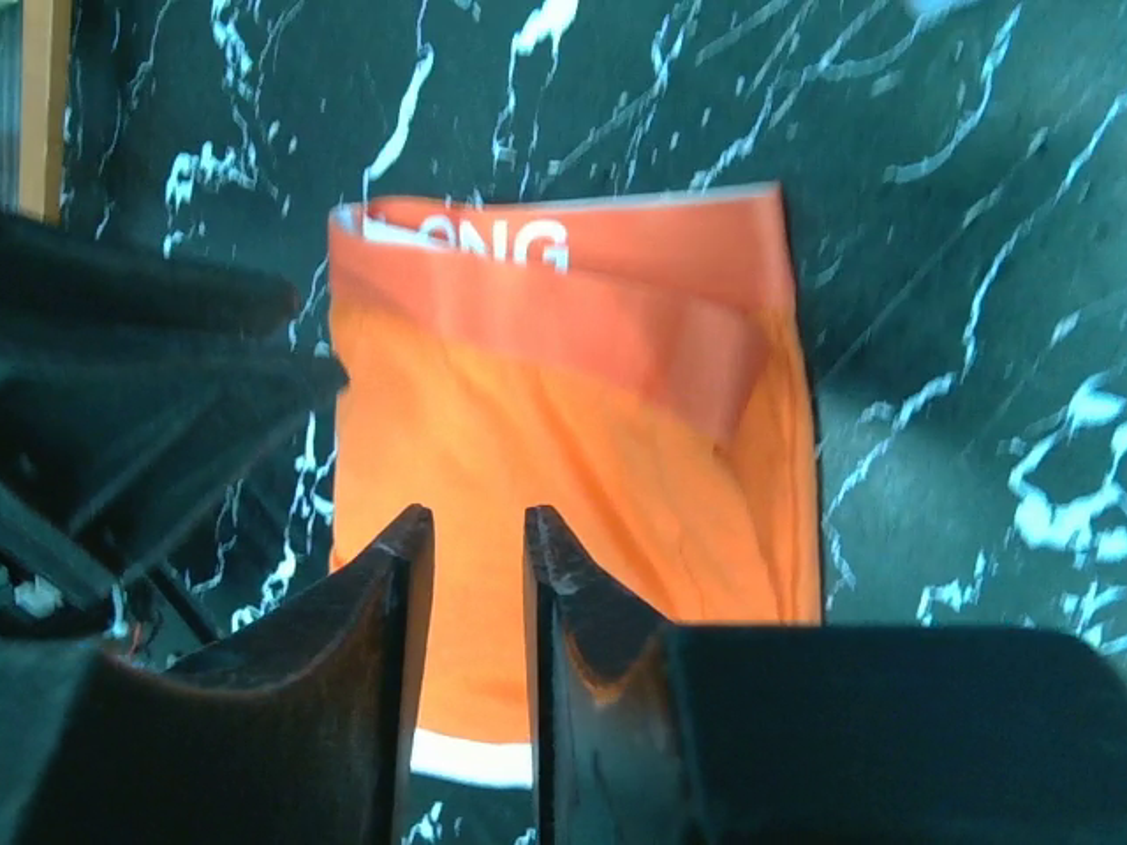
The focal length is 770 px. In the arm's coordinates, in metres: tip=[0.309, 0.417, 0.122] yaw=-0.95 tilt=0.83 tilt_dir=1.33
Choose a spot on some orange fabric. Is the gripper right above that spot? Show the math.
Orange fabric: pixel (566, 333)
Spot straight below the gripper: (664, 419)
Error right in the picture: about -0.033 m
Error up in the picture: about 0.022 m
Picture right, in the arm's axes = (cos(yaw), sin(yaw)) = (cos(-0.95), sin(-0.95)) = (0.582, -0.813)
Picture up, in the arm's axes = (-sin(yaw), cos(yaw)) = (0.813, 0.582)
Move = error right * picture right + error up * picture up = -0.033 * (0.582, -0.813) + 0.022 * (0.813, 0.582) = (-0.001, 0.040) m
New position = tip + move = (0.309, 0.417) + (-0.001, 0.040) = (0.308, 0.457) m
Distance to move = sqrt((-0.001)^2 + 0.040^2) = 0.040 m
Lined up (within 0.02 m)? 0.040 >= 0.02, so no
